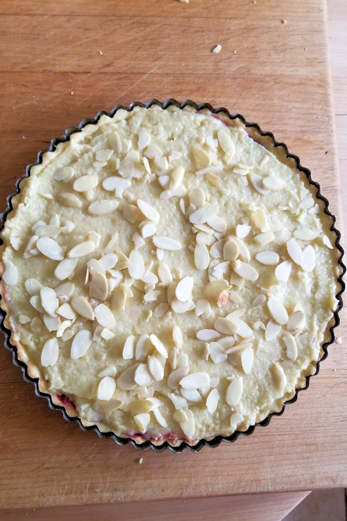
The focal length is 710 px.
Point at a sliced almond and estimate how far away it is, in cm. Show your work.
Location: (136, 265)
Endpoints: (134, 249), (137, 280)
Span in the image = sqrt((137 - 134)^2 + (280 - 249)^2) = 31 px
True span: about 2.2 cm
Distance = focal length * true span / span in the image = 710 * 2.2 / 31 = 50.4 cm
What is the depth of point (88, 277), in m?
0.513
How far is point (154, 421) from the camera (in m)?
0.513
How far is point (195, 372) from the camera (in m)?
0.515
